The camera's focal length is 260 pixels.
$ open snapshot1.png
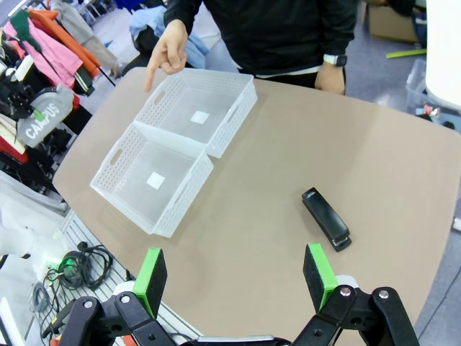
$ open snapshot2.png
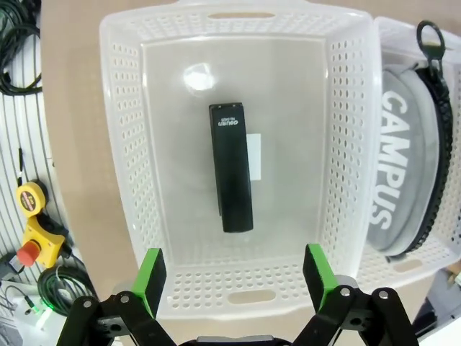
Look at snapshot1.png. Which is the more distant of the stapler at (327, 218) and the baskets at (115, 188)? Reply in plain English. The baskets.
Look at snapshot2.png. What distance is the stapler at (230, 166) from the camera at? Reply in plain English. About 22.4 centimeters from the camera.
